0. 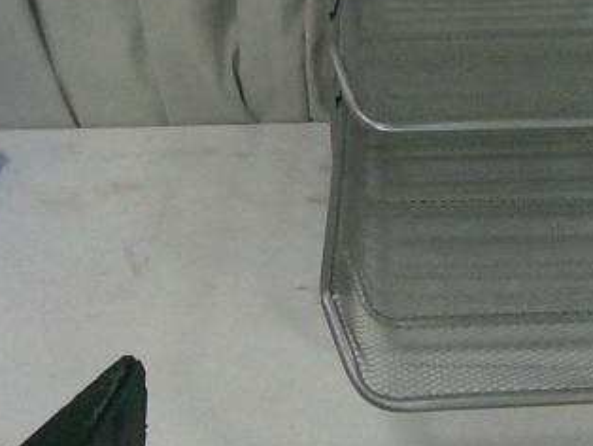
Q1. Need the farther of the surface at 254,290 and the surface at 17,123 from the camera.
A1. The surface at 17,123

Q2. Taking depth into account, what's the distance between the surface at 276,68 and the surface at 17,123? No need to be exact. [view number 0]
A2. ~27 cm

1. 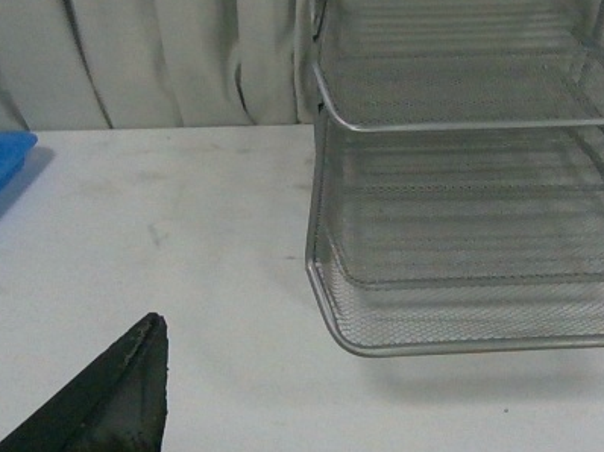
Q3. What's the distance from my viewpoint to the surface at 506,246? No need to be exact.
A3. ~52 cm

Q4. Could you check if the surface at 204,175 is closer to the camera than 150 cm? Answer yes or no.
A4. Yes

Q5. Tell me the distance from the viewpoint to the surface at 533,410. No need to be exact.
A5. ~40 cm

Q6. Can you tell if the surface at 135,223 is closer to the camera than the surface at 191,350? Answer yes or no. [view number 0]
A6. No

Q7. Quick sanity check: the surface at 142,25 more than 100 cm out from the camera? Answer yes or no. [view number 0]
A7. No

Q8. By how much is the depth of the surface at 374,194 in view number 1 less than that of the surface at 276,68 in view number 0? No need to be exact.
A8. 11 cm

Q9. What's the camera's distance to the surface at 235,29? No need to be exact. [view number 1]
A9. ~68 cm

